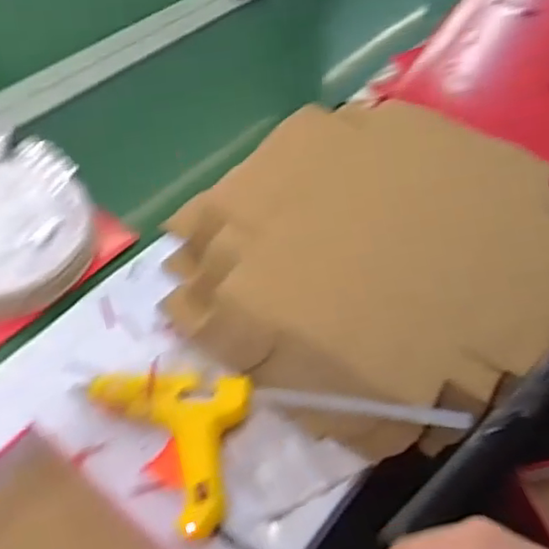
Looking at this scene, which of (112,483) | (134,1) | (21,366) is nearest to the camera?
(112,483)

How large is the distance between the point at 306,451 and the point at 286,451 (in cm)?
1.9

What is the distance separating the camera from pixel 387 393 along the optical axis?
1.950ft

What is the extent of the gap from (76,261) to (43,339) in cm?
10.8

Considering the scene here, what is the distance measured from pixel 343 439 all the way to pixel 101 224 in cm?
39.2

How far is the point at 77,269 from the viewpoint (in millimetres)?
683

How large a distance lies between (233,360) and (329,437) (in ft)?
0.39

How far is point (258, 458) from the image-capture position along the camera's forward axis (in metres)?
0.56

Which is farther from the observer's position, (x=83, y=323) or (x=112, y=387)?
(x=83, y=323)

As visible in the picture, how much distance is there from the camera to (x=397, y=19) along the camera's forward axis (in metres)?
1.66

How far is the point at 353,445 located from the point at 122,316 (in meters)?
0.28

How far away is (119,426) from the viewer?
1.819 feet

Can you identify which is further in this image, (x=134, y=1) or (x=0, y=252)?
(x=134, y=1)

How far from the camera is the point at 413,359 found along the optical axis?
1.995ft

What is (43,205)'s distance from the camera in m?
0.64

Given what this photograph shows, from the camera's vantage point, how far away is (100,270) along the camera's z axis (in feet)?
2.27

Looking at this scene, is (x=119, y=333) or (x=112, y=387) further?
(x=119, y=333)

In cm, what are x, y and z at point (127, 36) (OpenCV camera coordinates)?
(-24.4, -39.4, 99.6)

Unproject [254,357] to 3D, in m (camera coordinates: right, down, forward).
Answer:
(-0.020, 0.081, 0.588)

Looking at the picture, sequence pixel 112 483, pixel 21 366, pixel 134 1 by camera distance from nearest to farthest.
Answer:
pixel 112 483 < pixel 21 366 < pixel 134 1

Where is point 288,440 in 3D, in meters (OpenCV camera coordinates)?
(0.013, 0.156, 0.570)

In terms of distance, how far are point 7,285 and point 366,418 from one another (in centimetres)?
39.3

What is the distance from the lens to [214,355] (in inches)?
23.10
